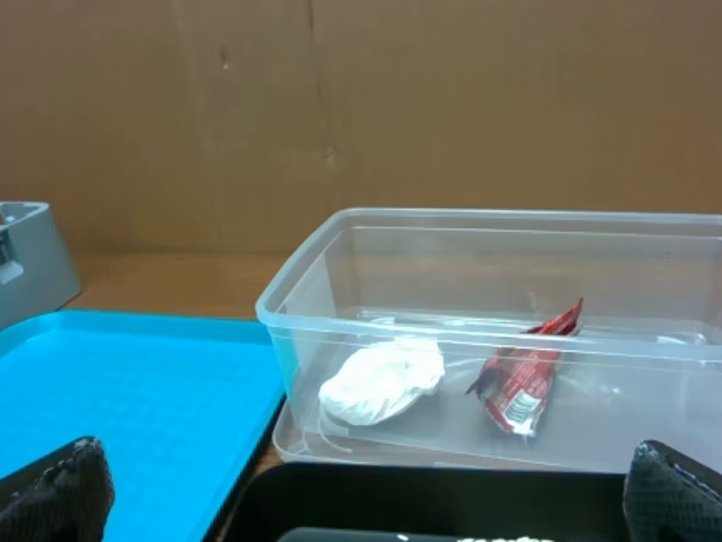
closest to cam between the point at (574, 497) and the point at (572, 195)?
point at (574, 497)

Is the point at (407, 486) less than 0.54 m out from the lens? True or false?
true

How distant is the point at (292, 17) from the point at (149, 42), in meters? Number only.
0.16

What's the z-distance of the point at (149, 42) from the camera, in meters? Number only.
0.58

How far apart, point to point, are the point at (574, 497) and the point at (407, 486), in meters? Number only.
0.08

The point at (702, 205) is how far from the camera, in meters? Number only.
0.56

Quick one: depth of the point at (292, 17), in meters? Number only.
0.55

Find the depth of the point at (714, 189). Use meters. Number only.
0.55

